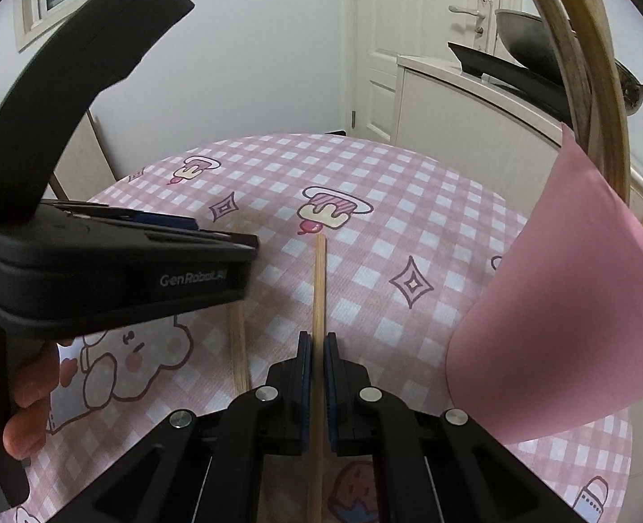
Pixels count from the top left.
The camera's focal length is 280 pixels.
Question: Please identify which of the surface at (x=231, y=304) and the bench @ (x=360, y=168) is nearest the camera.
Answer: the surface at (x=231, y=304)

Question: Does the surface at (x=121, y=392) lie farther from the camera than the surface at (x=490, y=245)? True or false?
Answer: false

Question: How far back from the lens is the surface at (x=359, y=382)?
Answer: 9 cm

